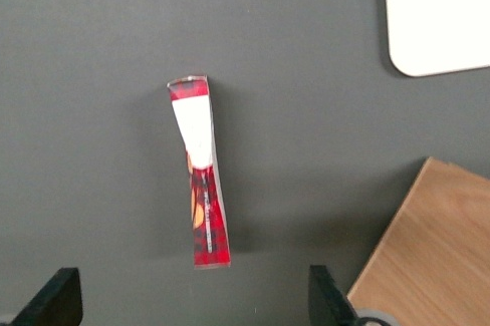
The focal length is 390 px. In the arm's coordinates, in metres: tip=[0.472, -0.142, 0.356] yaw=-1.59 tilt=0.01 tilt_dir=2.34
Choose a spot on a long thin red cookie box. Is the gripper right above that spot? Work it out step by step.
Long thin red cookie box: at (201, 180)
Going straight down, the gripper lands at: (209, 154)
Gap right in the picture ≈ -0.009 m
Gap up in the picture ≈ -0.027 m
Picture right, in the arm's axes = (cos(yaw), sin(yaw)) = (cos(-1.59), sin(-1.59)) = (-0.019, -1.000)
Picture up, in the arm's axes = (-sin(yaw), cos(yaw)) = (1.000, -0.019)
Move = gap right × picture right + gap up × picture up = -0.009 × (-0.019, -1.000) + (-0.027) × (1.000, -0.019) = (-0.027, 0.010) m
Target = tip + move = (0.472, -0.142) + (-0.027, 0.010) = (0.445, -0.132) m
Length of the move = √((-0.027)² + 0.010²) = 0.029 m
Lined up (within 0.02 m)? 0.029 ≥ 0.02, so no
